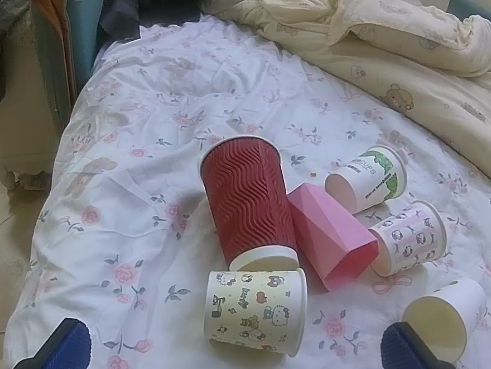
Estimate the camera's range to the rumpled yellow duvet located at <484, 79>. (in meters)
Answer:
About 0.617 m from the camera.
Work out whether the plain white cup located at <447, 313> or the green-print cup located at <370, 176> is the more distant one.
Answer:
The green-print cup lies farther out.
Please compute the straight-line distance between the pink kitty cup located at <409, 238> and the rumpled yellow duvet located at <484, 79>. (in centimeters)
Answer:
Just about 64.9 cm.
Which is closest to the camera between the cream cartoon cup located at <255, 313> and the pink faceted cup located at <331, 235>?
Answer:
The cream cartoon cup, I think.
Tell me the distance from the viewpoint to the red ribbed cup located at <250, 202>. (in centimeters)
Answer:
Close to 28.8 cm.
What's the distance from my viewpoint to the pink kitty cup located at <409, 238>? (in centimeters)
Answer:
That's 30.4 cm.
